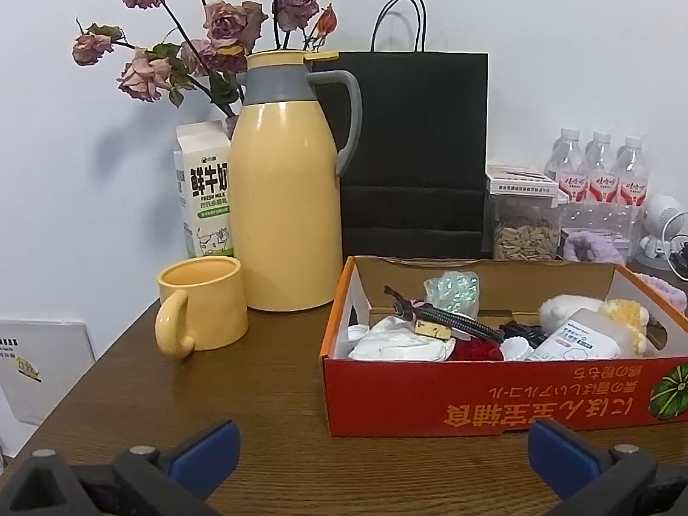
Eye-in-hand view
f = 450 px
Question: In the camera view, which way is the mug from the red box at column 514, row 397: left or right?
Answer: left

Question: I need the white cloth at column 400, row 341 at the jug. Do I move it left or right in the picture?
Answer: left

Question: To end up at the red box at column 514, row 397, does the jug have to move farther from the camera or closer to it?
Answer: closer

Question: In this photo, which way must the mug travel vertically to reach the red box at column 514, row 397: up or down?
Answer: down

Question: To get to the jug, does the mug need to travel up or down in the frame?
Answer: up

